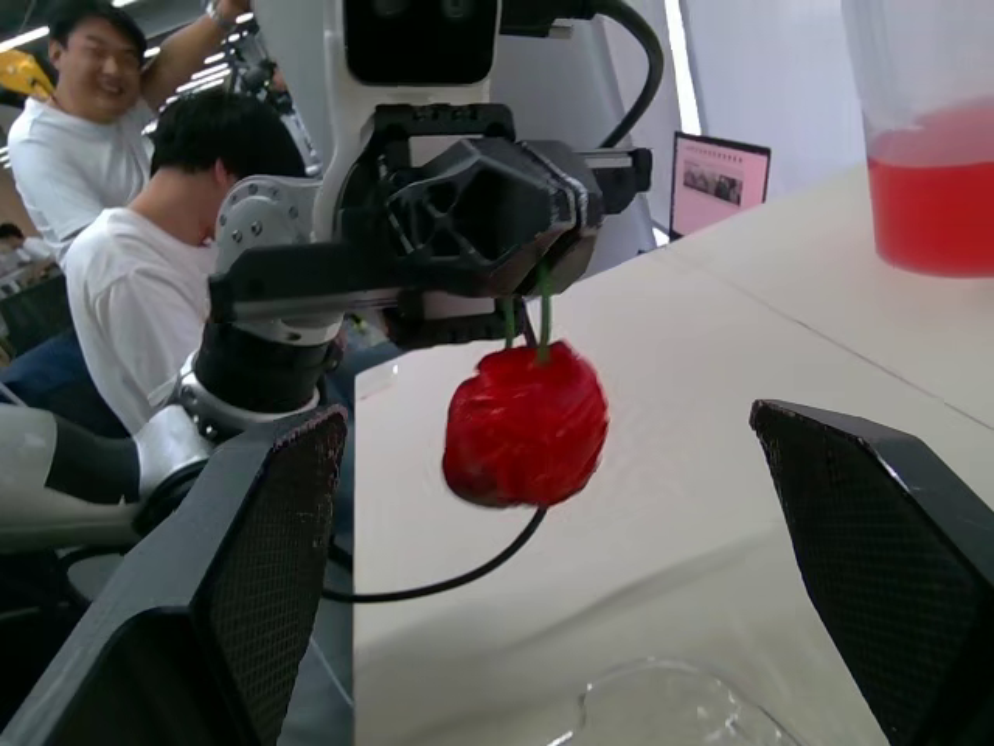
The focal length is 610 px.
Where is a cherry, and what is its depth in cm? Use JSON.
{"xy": [527, 425], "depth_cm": 11.4}
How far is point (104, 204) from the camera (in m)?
1.193
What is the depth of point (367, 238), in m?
0.147
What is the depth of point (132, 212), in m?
0.915
